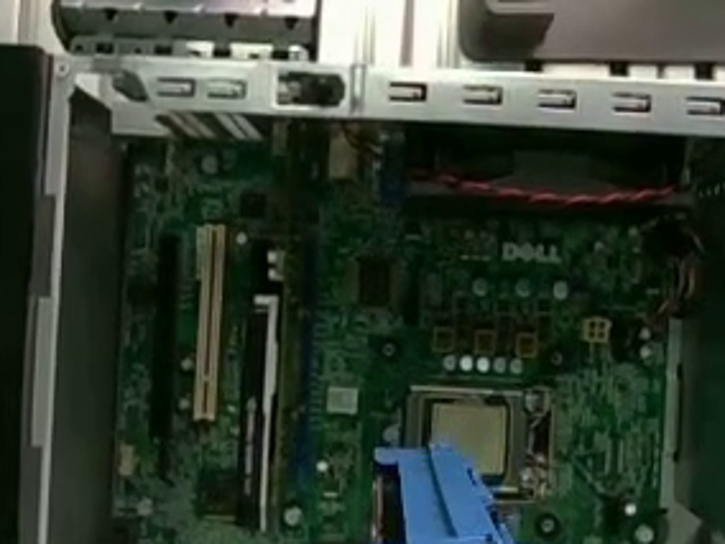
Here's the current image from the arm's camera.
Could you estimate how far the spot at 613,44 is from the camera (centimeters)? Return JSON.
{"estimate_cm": 46.0}

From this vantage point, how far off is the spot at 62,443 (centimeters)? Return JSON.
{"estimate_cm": 33.2}

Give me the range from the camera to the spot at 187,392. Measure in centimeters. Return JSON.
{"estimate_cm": 44.9}

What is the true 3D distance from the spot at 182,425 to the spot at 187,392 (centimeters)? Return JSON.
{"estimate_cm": 1.5}

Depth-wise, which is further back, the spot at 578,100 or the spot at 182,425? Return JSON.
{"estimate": "spot at 182,425"}

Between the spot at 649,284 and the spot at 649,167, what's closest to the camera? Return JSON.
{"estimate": "spot at 649,167"}

